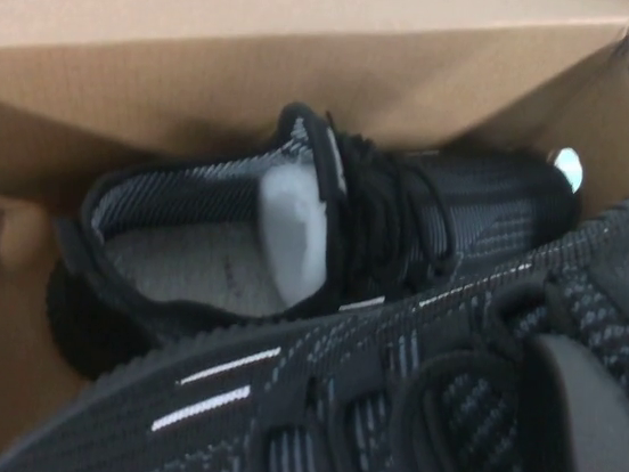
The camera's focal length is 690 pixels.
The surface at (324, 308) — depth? 283 millimetres
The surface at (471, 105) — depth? 342 millimetres
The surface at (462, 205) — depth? 313 millimetres
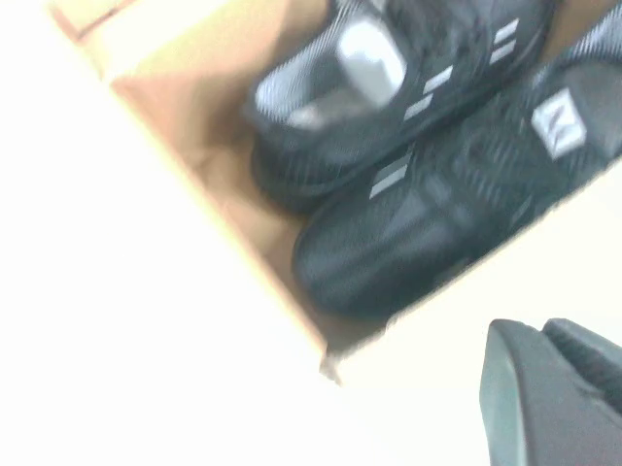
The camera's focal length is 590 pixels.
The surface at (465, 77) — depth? 395 millimetres
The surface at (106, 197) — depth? 462 millimetres
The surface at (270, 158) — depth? 387 millimetres
